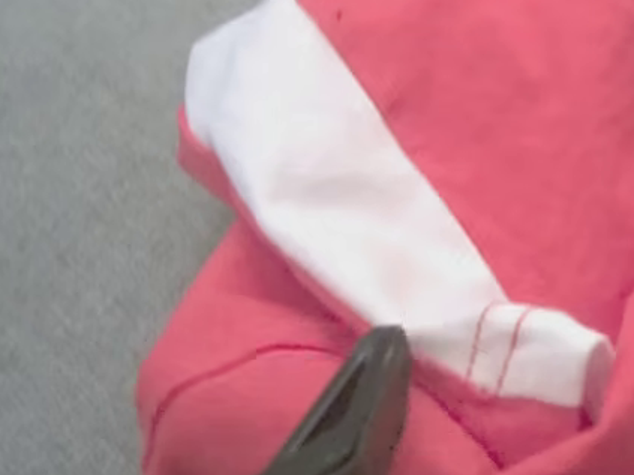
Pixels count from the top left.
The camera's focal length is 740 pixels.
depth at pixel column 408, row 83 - 15.7 cm.
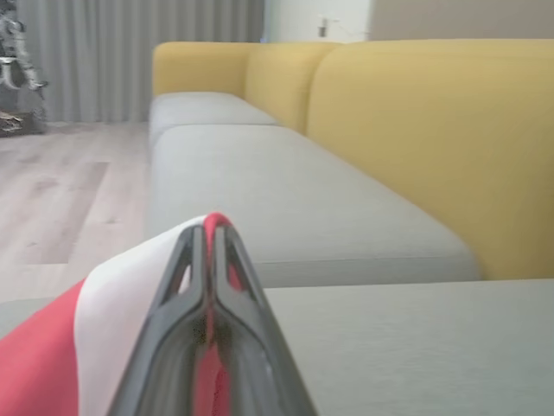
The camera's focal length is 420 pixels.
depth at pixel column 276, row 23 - 326.1 cm.
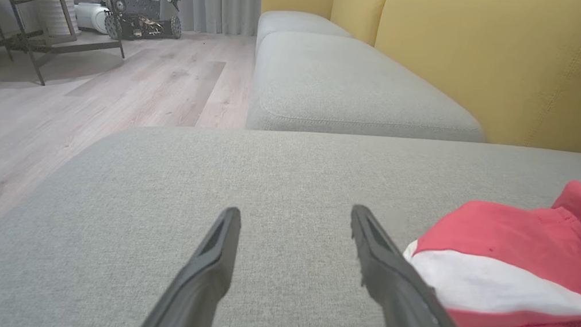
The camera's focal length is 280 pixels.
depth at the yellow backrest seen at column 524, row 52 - 62.5 cm.
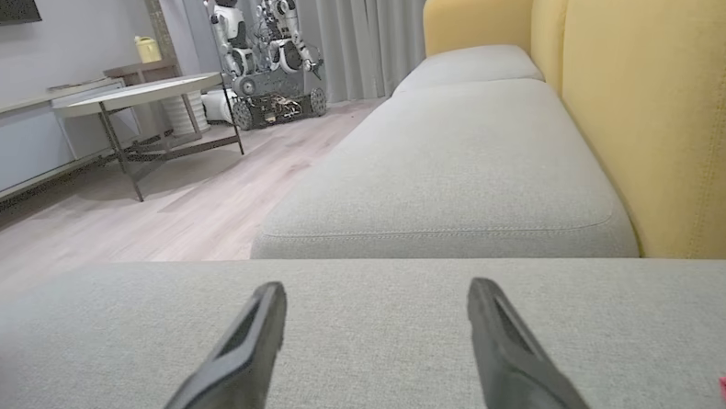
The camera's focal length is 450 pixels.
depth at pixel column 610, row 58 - 80.9 cm.
